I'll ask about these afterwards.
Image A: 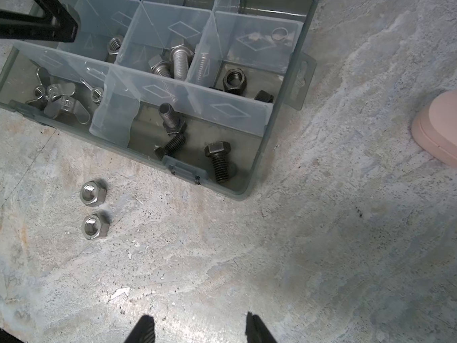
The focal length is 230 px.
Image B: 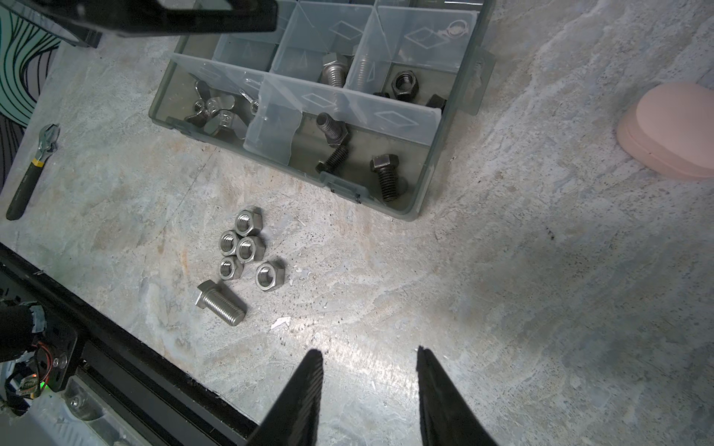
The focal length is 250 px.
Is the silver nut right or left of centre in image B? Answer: left
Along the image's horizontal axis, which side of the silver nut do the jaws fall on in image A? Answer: right
